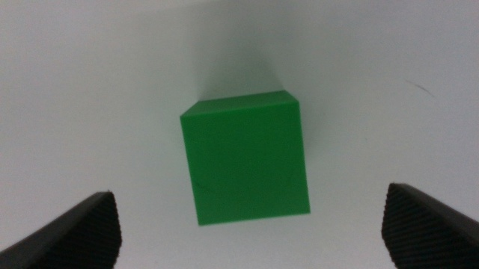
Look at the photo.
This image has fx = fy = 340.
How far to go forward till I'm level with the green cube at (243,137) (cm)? 2.8 cm ahead.
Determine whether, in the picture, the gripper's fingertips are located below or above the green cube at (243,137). In the picture, the gripper's fingertips are below the green cube at (243,137).
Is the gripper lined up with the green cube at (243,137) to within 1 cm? no
